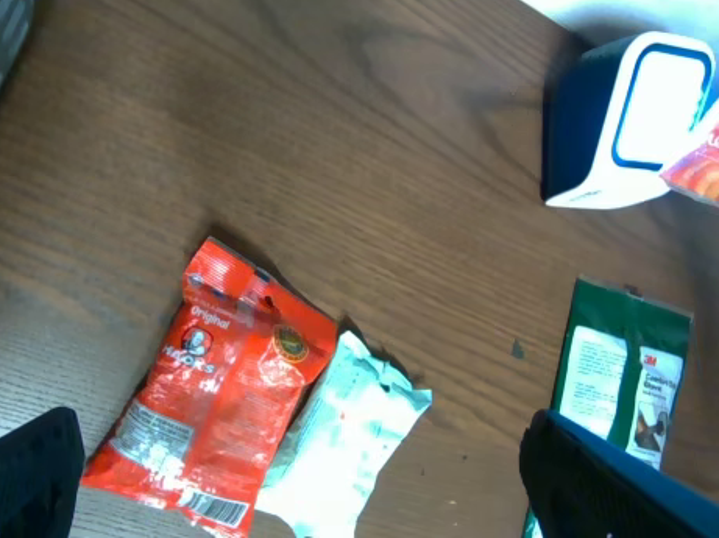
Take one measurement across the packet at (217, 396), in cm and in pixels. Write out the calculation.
Actual size ≈ 9.0 cm
Endpoints: (154, 365), (283, 429)
Size in the image = sqrt((283 - 154)^2 + (429 - 365)^2) = 144 px
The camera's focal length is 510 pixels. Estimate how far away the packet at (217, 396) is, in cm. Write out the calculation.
Depth = focal length * actual size / size in the image = 510 * 9.0 / 144 = 31.9 cm
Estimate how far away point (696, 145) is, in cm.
34.1
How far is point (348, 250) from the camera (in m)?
0.367
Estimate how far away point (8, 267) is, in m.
0.300
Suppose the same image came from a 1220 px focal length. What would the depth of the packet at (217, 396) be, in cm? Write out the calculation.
Depth = focal length * actual size / size in the image = 1220 * 9.0 / 144 = 76.2 cm
